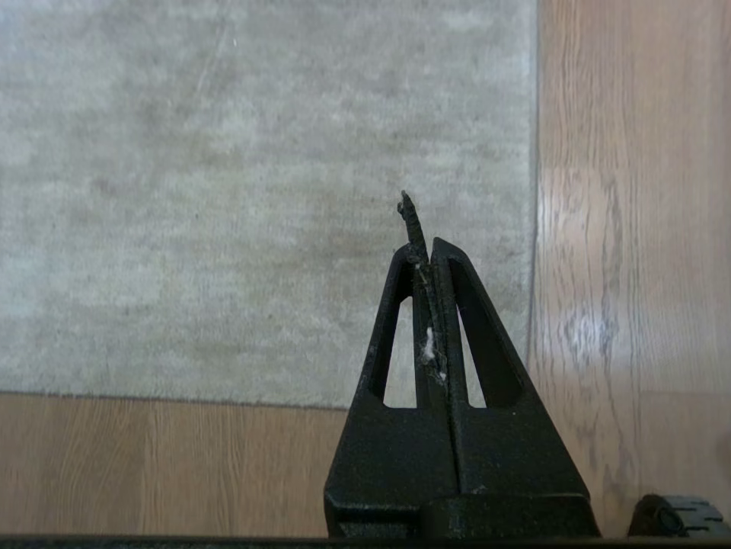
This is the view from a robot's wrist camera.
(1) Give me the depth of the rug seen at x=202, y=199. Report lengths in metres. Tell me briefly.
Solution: Measured from the camera, the rug seen at x=202, y=199 is 0.666 m away.
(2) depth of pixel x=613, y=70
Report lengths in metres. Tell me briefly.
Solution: Relative to the camera, pixel x=613, y=70 sits at a depth of 0.674 m.
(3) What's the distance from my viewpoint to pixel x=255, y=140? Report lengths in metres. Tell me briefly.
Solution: The range from the camera to pixel x=255, y=140 is 0.674 m.
